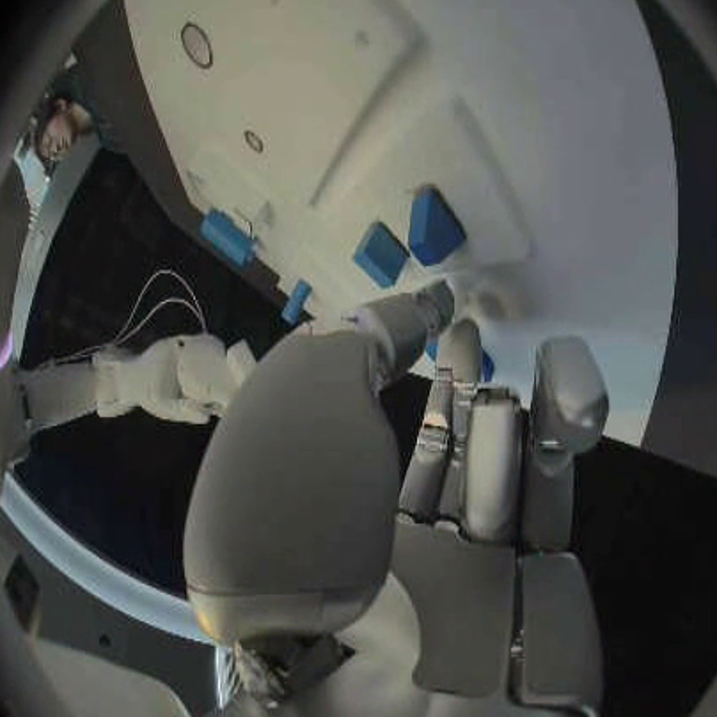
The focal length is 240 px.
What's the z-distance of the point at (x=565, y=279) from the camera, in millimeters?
It's 72mm away.

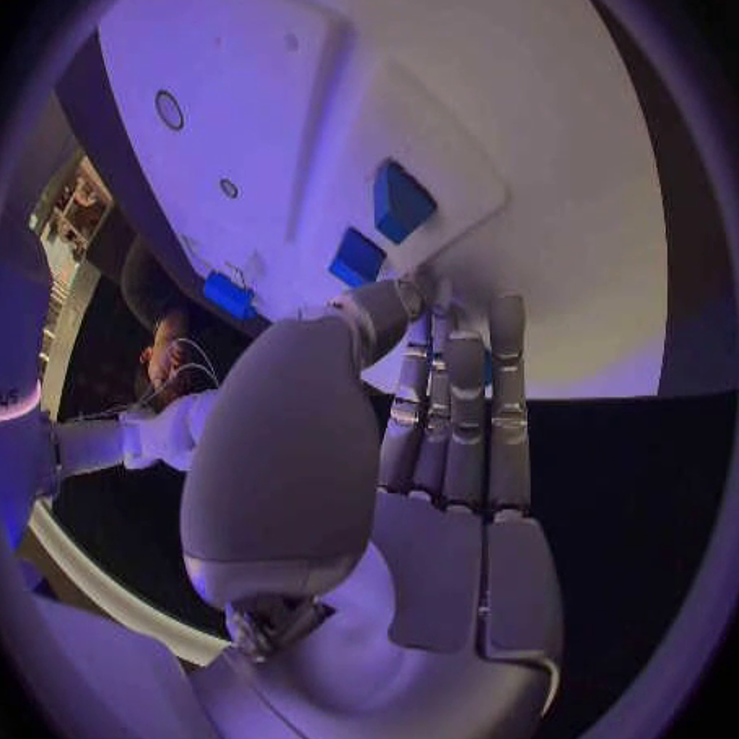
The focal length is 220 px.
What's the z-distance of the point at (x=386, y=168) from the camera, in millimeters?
It's 62mm away.

